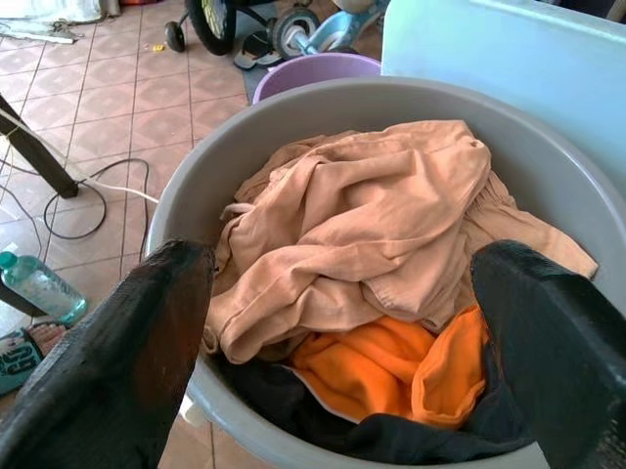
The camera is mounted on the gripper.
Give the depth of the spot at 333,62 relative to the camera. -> Roughly 907 millimetres.
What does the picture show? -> Two dark gripper fingers reach over a large grey tub holding peach, orange and black clothes, on a tiled floor.
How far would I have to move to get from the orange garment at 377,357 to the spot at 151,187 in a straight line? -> I'd say 962 millimetres.
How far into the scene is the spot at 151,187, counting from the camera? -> The camera is 1070 millimetres from the spot at 151,187.
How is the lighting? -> The scene is lit well enough to see the clothes clearly, with brighter light on the floor at the left.
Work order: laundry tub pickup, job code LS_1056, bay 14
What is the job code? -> The job code is LS_1056.
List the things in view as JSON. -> ["grey tub", "peach-coloured garment", "orange garment", "black cloth", "purple basin", "plastic bottle", "cables", "wheels", "light blue panel", "tiled floor", "gripper fingers"]
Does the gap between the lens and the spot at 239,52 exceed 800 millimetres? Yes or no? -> yes
